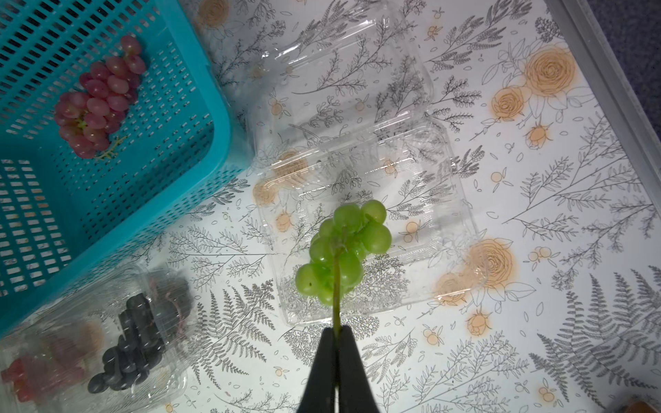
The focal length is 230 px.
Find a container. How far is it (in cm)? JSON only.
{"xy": [347, 139], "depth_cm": 24.8}
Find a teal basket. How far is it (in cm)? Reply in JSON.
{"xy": [83, 210], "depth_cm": 31.6}
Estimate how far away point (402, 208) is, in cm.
23.8
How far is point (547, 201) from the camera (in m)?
0.214
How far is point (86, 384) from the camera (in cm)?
30.0
